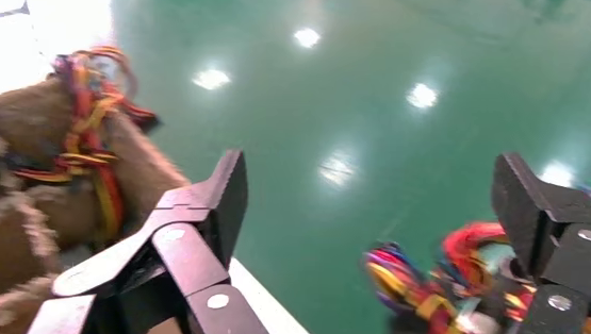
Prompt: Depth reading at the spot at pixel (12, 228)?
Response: around 0.410 metres

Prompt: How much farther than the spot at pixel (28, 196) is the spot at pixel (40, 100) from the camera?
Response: around 0.070 metres

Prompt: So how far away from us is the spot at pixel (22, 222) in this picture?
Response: around 0.412 metres

